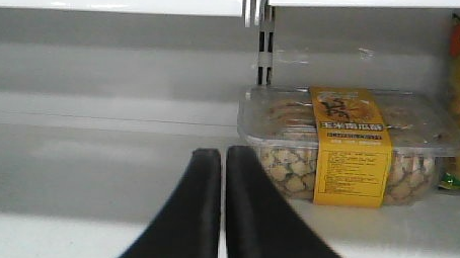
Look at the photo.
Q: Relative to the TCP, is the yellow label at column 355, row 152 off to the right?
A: Yep.
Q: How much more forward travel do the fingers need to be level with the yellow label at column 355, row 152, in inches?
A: 13.5 inches.
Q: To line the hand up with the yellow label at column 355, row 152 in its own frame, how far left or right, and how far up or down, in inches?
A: Right by 5.5 inches, then down by 8.0 inches.
